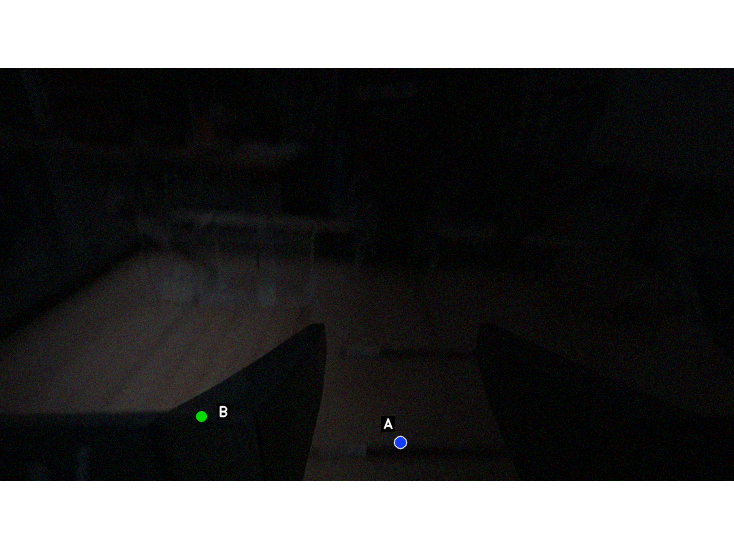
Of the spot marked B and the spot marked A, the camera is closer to the spot marked B.
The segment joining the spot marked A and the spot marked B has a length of 22.4cm.
